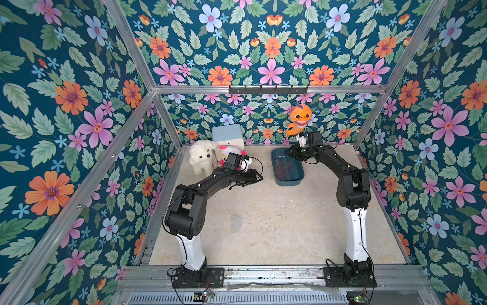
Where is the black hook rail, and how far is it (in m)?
(276, 91), 0.939 m
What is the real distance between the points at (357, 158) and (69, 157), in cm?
135.2
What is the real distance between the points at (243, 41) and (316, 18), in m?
0.306
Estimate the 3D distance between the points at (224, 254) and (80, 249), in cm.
49.5
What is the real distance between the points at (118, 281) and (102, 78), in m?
0.787
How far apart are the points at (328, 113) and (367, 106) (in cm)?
21.5
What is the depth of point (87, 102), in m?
0.618
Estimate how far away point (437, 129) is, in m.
0.711
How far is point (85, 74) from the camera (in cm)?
61.1
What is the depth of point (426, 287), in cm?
73.7
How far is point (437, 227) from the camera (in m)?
0.720
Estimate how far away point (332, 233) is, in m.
0.869
